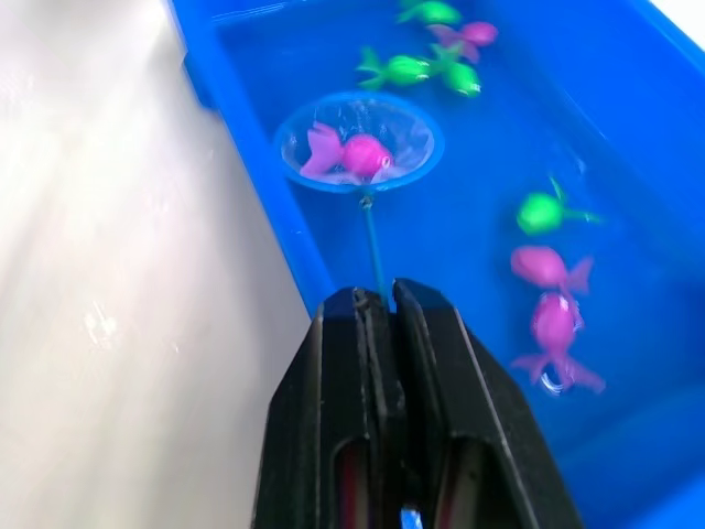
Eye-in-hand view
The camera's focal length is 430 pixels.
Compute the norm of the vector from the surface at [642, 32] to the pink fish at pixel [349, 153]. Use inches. Estimated: 5.6 inches.
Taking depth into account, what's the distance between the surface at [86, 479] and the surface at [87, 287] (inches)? Best guess: 3.2 inches.
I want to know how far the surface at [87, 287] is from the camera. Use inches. I'd estimate 7.8 inches.
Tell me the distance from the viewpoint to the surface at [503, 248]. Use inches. It's roughly 7.6 inches from the lens.
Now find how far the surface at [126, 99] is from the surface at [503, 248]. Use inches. ~8.7 inches
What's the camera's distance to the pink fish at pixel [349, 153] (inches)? 7.2 inches, roughly.
